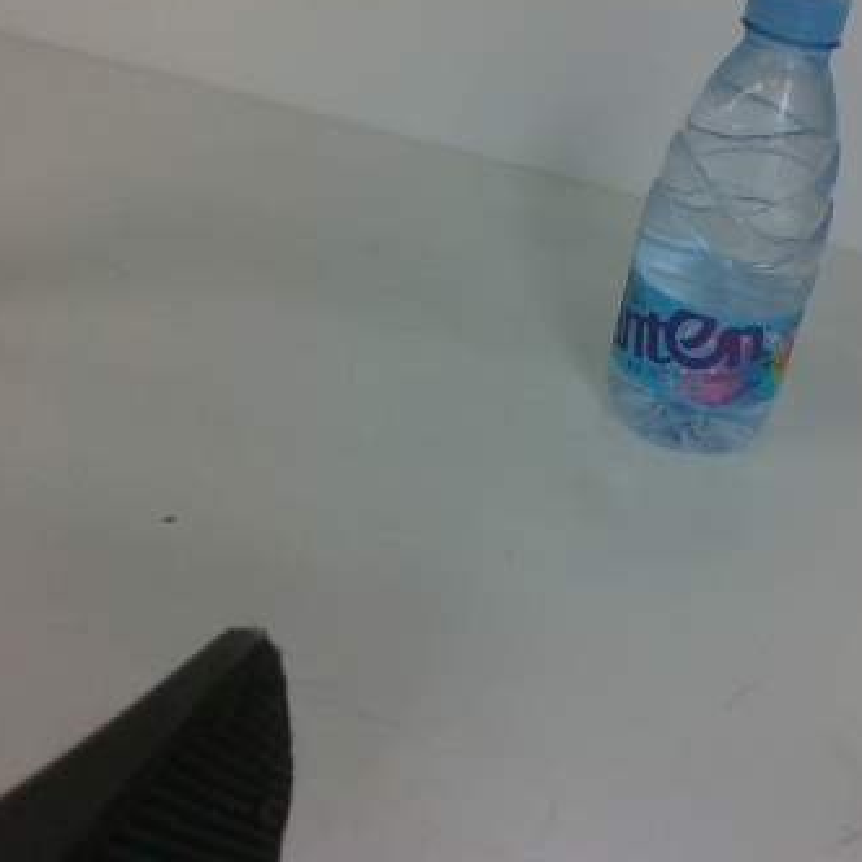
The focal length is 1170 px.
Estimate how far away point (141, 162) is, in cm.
55.2
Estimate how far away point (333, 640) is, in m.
0.322
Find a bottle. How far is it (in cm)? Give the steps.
Pixel: (736, 216)
Edge pixels: (652, 187), (825, 235)
Size in the image = sqrt((825 - 652)**2 + (235 - 187)**2) = 180 px
Actual size ~ 6.0 cm
Distance from the camera = focal length * actual size / size in the image = 1170 * 6.0 / 180 = 39.0 cm
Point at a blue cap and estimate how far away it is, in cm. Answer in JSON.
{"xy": [793, 6], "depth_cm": 35.5}
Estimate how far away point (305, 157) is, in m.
0.593
